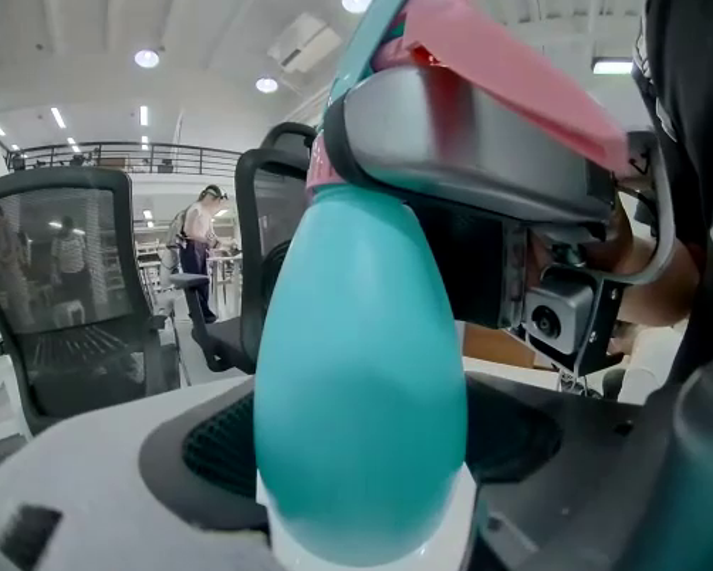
in the picture how much farther away point 219,122 is than point 449,419 Answer: 3.90 m
Depth of point 306,351 from the viewer? Answer: 0.07 m
Find the distance between point 200,100 and the camera. Answer: 3.33 m
Which is more close to camera, point 249,209 or point 335,263? Answer: point 335,263
Length of the straight line joining point 449,419 and point 200,100? Answer: 6.58 m
Distance from point 249,209 to point 335,263? Answer: 0.50 m
